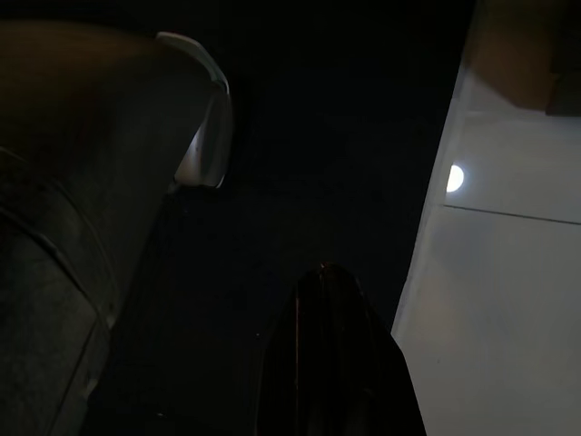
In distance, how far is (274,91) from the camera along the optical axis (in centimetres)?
54.3

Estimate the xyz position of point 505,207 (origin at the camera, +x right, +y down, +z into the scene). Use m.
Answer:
(0.361, -0.009, 0.615)

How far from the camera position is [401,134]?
1.833 feet

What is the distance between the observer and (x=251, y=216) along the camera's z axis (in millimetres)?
591

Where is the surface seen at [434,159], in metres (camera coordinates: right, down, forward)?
(0.229, -0.085, 0.585)

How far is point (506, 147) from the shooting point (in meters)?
0.583

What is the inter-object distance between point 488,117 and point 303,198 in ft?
1.027

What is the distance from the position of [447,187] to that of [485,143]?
8.9 centimetres

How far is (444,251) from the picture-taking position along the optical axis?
638mm

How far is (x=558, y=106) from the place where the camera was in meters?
0.565

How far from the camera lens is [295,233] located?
0.602 m

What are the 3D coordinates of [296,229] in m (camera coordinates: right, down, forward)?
(0.009, 0.027, 0.600)

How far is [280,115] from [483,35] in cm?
32.2

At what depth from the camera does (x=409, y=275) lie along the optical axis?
0.642m

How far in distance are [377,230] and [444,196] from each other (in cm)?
12.6

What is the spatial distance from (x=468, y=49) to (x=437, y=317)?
451 mm

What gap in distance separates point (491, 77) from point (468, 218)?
0.226m

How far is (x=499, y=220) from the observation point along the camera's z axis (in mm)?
626
